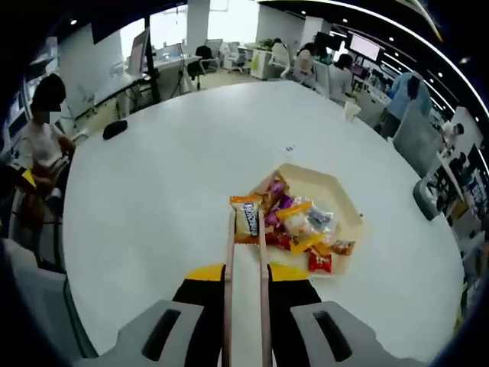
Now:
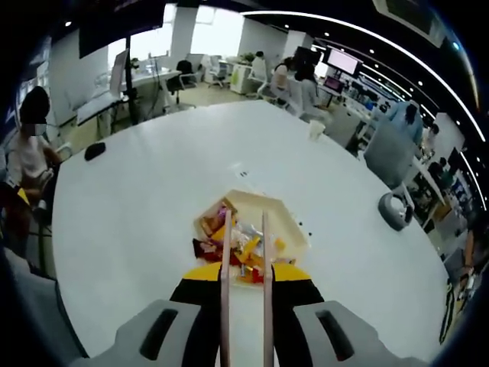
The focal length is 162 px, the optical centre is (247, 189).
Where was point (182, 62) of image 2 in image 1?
[201, 47]
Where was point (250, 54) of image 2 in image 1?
[269, 40]
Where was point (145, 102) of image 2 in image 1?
[165, 89]
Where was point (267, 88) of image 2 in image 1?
[290, 73]
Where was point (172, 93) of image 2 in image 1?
[192, 78]
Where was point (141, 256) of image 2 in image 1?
[174, 243]
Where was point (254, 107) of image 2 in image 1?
[284, 86]
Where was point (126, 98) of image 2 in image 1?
[148, 77]
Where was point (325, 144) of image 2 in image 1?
[360, 126]
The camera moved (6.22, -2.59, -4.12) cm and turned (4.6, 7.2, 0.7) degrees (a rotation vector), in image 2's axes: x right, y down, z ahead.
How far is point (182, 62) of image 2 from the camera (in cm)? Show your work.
In image 1: (201, 47)
Lens distortion: too large to triangulate
Depth by eye ≈ 165.3 cm
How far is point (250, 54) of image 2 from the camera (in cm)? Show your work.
In image 1: (269, 40)
Lens distortion: too large to triangulate
Depth by eye ≈ 294.6 cm
